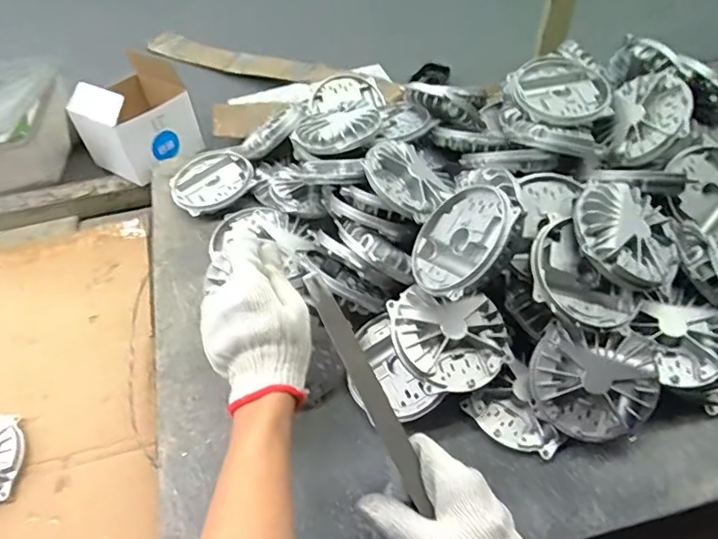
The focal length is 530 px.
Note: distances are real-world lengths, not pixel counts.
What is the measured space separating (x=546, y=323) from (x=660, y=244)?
129 millimetres

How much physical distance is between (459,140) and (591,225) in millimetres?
219

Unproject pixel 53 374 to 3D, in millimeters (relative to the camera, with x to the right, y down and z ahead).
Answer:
(-380, 131, 654)

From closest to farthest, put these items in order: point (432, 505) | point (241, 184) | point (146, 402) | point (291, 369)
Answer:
point (432, 505), point (291, 369), point (146, 402), point (241, 184)

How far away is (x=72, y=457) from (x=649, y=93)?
0.780 m

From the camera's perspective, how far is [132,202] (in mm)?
829

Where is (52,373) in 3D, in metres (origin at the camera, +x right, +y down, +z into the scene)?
(-0.382, 0.130, 0.654)

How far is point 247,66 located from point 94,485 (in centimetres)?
75.7

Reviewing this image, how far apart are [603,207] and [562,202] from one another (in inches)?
1.82

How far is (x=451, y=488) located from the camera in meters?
0.409

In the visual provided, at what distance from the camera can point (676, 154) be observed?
619 millimetres

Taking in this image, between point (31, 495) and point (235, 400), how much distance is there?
11.56 inches

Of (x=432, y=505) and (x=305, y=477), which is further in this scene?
(x=305, y=477)

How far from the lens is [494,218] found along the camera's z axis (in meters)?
0.450

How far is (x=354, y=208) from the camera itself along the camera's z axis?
55.5 cm

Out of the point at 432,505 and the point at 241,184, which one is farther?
the point at 241,184

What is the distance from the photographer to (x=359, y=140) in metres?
0.639

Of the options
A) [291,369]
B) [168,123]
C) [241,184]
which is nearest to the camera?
[291,369]

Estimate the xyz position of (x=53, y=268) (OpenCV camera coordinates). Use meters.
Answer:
(-0.443, -0.002, 0.761)

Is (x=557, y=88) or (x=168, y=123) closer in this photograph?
(x=557, y=88)

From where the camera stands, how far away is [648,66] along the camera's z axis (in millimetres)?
631

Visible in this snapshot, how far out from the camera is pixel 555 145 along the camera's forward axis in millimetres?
562

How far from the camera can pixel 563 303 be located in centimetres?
46.2
